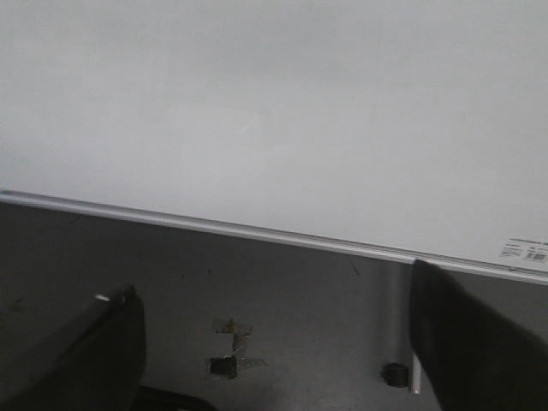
distance from camera to the sticker located at <524, 250>? Answer: That's 16.0 inches.
left or right for the sticker located at <524, 250> Answer: Right, that's it.
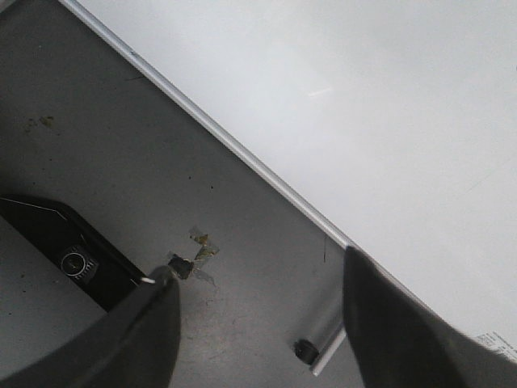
distance from camera to the whiteboard located at <363, 96>? Answer: That's 13.8 inches.
left or right for the whiteboard located at <363, 96> Answer: Right, that's it.
